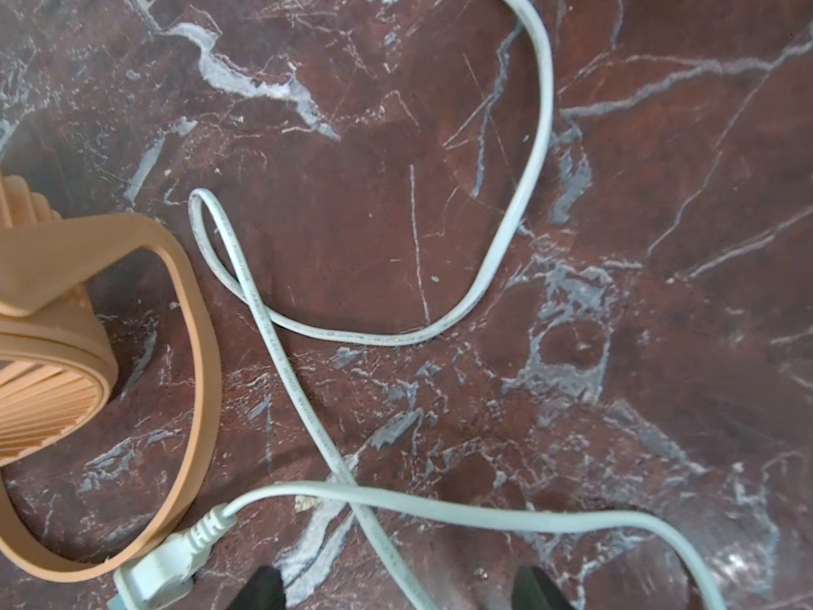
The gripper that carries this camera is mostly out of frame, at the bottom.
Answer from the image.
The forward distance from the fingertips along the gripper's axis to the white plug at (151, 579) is 41 millimeters.
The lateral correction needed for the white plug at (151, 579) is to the left.
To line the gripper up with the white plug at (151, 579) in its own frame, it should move 89 millimeters left and 53 millimeters down.
